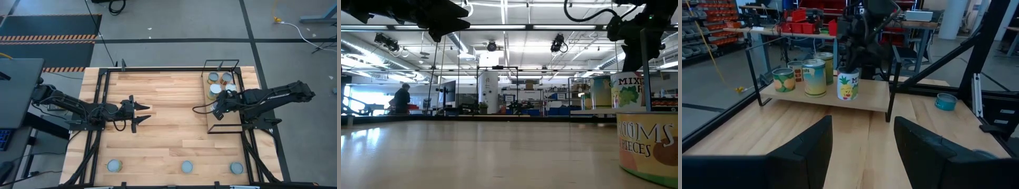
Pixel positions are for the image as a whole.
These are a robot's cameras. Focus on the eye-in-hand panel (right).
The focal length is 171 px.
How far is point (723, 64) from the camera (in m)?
3.322
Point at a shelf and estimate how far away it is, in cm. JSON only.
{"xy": [867, 97], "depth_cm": 52.9}
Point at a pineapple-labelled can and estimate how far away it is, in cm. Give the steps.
Position in the image: (847, 85)
Edges: (836, 83), (857, 84)
Apparent span = √((857 - 836)² + (84 - 83)²) = 21 px
Actual span ≈ 6.0 cm
Distance from the camera = focal length · actual span / apparent span = 171 · 6.0 / 21 = 48.9 cm
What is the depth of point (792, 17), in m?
2.174
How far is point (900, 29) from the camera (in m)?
2.413
